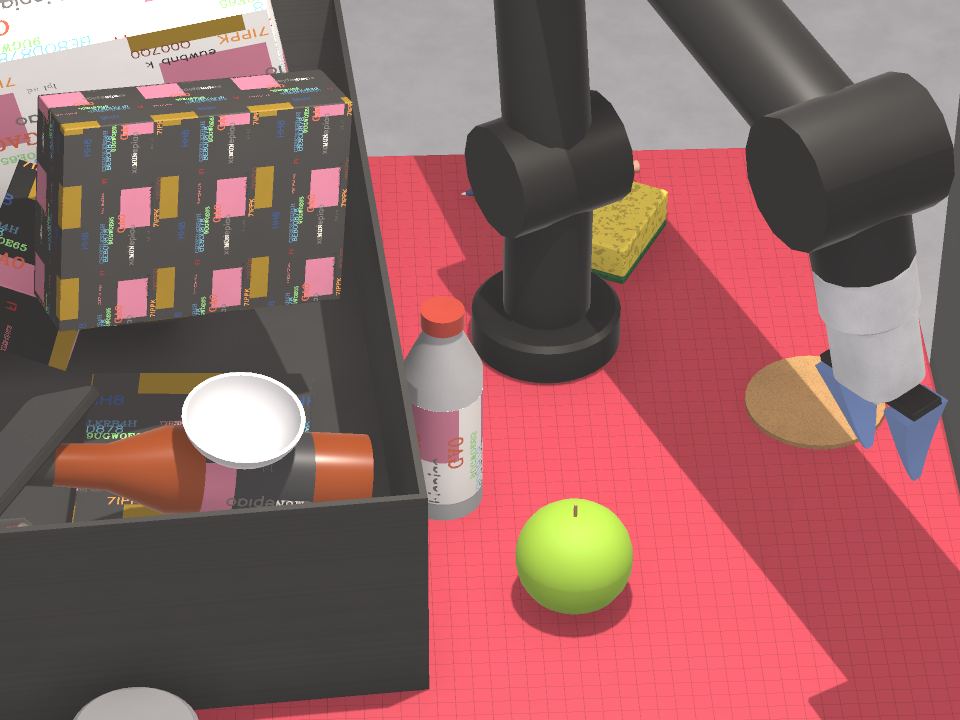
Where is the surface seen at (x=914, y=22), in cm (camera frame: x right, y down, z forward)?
(54.1, -42.0, 427.9)

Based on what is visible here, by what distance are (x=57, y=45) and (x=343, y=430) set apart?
0.346m

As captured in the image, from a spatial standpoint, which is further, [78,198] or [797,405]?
[797,405]

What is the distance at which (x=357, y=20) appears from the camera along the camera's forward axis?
4.277 meters

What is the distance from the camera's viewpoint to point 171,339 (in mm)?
2573

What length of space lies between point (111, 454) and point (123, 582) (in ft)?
0.446

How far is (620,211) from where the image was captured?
8.688 ft

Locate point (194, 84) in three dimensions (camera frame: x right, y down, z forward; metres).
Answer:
(-0.195, -0.188, 2.348)

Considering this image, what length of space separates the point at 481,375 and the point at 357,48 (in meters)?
1.912

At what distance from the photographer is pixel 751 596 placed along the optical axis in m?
2.362

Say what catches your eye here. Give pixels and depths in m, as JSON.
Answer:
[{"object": "box", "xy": [190, 198], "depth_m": 2.325}]

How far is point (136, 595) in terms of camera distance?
220.4 centimetres

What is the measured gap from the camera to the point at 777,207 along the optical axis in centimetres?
203.9

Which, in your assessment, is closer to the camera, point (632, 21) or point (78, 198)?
point (78, 198)

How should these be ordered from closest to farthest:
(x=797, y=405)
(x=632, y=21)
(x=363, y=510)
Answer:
(x=363, y=510) → (x=797, y=405) → (x=632, y=21)

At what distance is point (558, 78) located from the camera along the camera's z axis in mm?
2405

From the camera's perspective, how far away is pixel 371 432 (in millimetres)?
2491

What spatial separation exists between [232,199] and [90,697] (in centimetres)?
35.2
